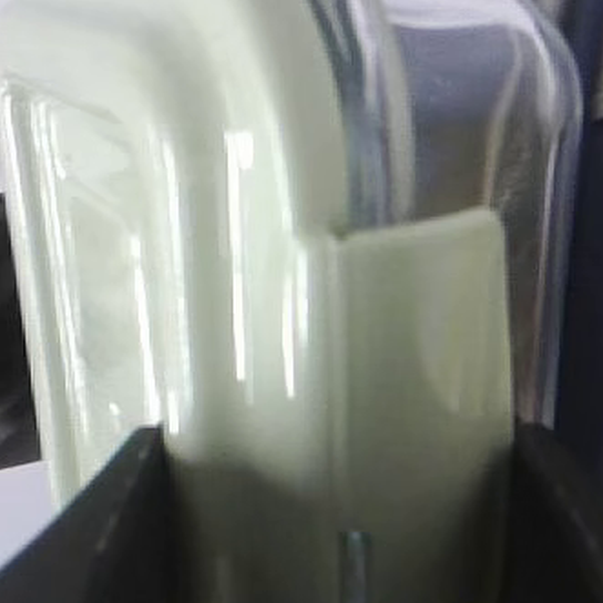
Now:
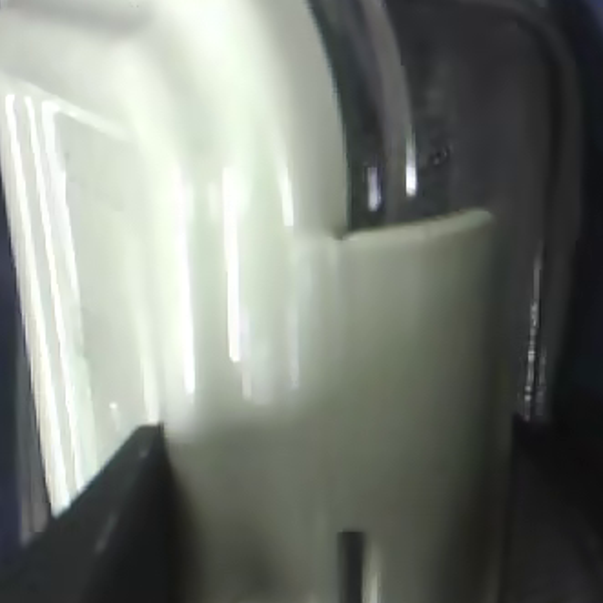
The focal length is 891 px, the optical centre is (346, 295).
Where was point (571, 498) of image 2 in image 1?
on the gripper
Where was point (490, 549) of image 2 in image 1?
on the gripper
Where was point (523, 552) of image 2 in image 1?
on the gripper
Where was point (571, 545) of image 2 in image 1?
on the gripper
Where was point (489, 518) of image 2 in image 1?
on the gripper
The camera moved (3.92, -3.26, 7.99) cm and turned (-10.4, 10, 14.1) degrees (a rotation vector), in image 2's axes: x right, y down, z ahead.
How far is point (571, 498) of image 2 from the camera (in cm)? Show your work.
Same point in image 1: it moves with the camera, so can't triangulate
Depth: about 9.4 cm
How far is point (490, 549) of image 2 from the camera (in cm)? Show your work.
Same point in image 1: it moves with the camera, so can't triangulate
Depth: about 10.4 cm
